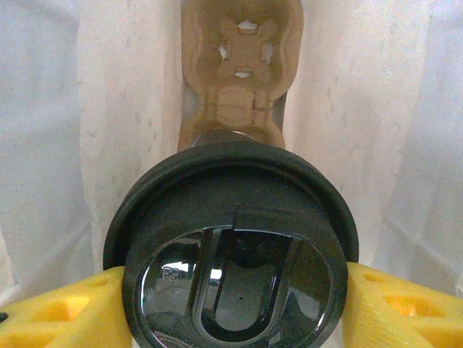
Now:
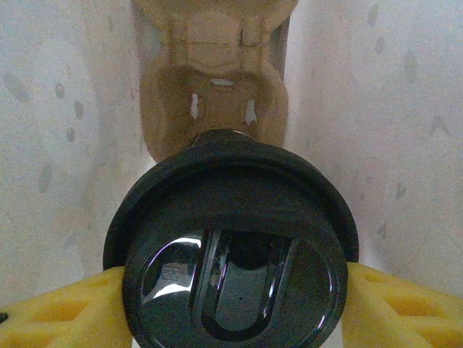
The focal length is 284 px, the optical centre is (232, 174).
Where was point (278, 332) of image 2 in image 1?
moved
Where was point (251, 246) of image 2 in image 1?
moved
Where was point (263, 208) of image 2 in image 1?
moved
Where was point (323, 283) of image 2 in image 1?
moved
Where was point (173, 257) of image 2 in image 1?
moved
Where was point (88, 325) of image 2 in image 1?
on the gripper
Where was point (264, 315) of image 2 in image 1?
moved
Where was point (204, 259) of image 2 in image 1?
moved
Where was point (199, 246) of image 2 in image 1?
moved
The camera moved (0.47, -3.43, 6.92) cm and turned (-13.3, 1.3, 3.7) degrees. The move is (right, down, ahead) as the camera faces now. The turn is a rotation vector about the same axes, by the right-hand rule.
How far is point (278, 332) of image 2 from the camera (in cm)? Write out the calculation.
In image 1: it moved, so can't triangulate
Estimated depth ≈ 8.5 cm
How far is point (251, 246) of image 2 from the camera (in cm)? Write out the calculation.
In image 1: it moved, so can't triangulate
Estimated depth ≈ 7.7 cm
